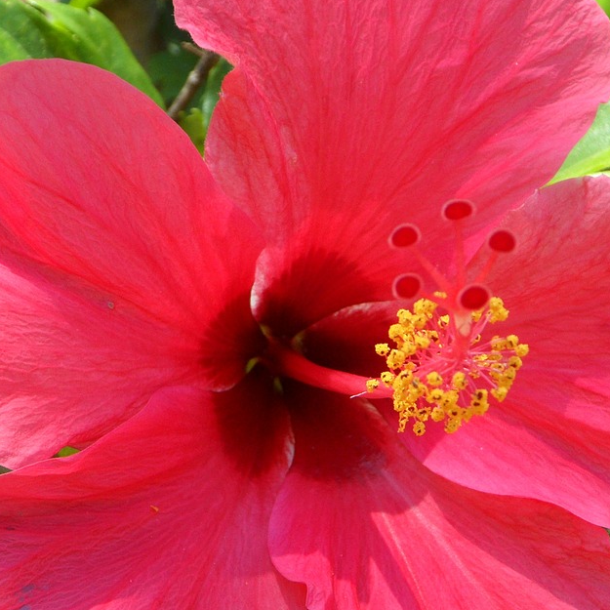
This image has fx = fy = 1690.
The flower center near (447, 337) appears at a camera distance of 20.8 cm.
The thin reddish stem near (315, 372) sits 21.8 cm from the camera.
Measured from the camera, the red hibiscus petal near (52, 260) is 19.6 cm away.
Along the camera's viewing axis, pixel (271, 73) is 19.8 cm out.
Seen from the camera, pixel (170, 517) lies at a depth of 20.1 cm.
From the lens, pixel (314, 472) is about 21.5 cm away.
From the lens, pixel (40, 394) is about 19.3 cm away.
